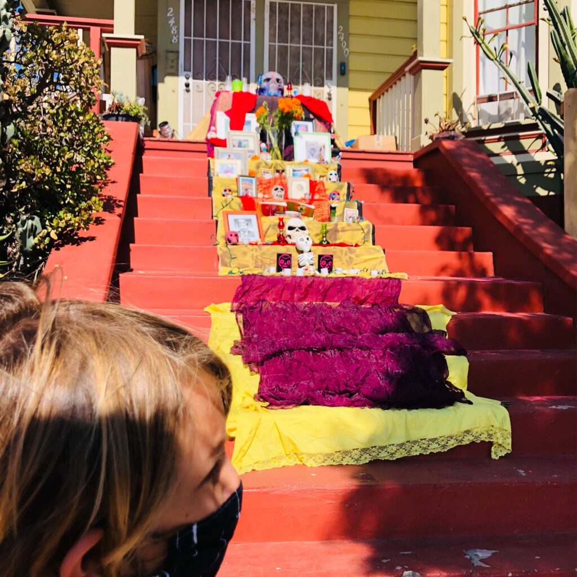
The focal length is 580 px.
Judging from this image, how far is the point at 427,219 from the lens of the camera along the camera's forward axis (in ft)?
17.9

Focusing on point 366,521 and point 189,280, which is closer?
point 366,521

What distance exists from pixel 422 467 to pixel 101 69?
18.9ft

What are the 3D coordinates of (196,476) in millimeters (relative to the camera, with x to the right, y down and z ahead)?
(-99, 203, 627)

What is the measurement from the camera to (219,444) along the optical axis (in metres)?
0.66

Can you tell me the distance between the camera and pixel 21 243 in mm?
3523

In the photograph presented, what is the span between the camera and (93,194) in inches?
162

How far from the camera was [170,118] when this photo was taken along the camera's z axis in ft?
28.1

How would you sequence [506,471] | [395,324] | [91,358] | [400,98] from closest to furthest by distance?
[91,358], [506,471], [395,324], [400,98]

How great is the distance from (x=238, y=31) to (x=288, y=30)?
762mm

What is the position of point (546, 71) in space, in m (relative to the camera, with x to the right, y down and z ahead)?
(3.24, -2.73, 7.34)

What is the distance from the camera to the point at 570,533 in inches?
103

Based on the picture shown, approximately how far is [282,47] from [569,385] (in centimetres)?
714

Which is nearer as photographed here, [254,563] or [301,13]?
[254,563]

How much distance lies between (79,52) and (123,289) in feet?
5.39

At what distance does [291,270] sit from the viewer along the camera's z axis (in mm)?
4598

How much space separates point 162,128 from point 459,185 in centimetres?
400

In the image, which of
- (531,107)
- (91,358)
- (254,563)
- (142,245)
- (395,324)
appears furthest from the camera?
(531,107)

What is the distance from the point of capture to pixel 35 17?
5.54 m

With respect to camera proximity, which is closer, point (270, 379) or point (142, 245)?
point (270, 379)

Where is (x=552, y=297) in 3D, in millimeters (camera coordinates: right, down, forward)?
(1868, 66, 4125)

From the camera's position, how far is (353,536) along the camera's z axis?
2.48 meters

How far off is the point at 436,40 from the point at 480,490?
19.8ft
